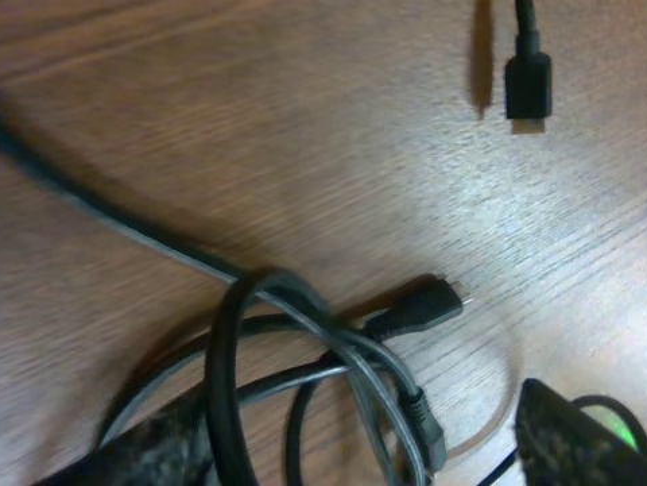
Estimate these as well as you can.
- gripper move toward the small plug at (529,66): Right: 4.8cm, up: 6.1cm and forward: 8.4cm.
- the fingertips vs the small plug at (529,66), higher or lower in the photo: Lower.
